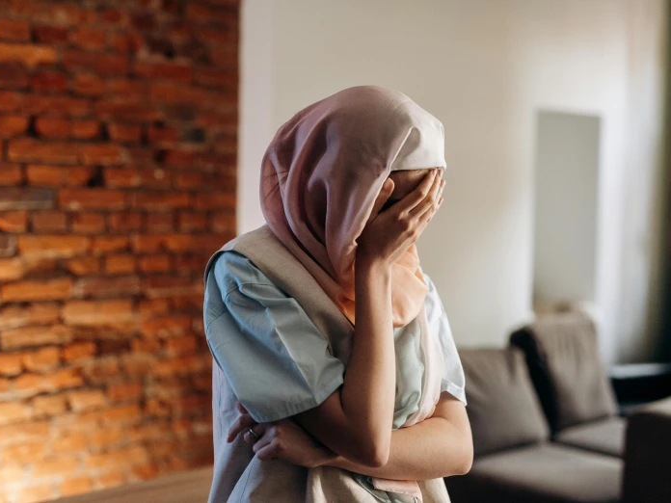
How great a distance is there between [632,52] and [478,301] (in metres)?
1.98

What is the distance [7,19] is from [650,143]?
12.5 ft

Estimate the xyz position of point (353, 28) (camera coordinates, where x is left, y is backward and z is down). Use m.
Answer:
(-0.08, -3.11, -0.99)

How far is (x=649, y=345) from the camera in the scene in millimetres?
4606

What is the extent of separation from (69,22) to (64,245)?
2.60ft

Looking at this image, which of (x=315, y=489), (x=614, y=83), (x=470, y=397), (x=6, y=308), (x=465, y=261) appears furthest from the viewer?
(x=614, y=83)

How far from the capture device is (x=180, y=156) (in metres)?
2.73

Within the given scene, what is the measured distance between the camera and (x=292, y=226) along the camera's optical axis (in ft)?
3.56

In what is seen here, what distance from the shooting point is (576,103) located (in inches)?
161

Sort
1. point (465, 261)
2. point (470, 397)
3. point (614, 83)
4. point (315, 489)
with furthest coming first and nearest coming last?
point (614, 83) → point (465, 261) → point (470, 397) → point (315, 489)

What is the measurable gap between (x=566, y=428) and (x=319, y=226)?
285 centimetres

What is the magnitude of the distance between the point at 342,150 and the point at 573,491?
2.21 meters

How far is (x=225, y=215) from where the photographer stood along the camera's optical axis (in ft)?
9.29

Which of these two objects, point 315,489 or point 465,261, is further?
point 465,261

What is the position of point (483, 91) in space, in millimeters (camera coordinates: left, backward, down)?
(-766, -3639, -831)

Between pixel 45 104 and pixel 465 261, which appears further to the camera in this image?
pixel 465 261

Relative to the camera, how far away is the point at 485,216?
369 cm

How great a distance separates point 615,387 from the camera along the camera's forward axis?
4186mm

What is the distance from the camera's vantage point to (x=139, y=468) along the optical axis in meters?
2.69

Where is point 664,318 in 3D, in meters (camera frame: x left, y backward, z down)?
(-2.18, -4.68, 0.44)

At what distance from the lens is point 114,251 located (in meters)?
2.60

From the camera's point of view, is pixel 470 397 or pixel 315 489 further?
pixel 470 397

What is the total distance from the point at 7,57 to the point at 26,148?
12.3 inches
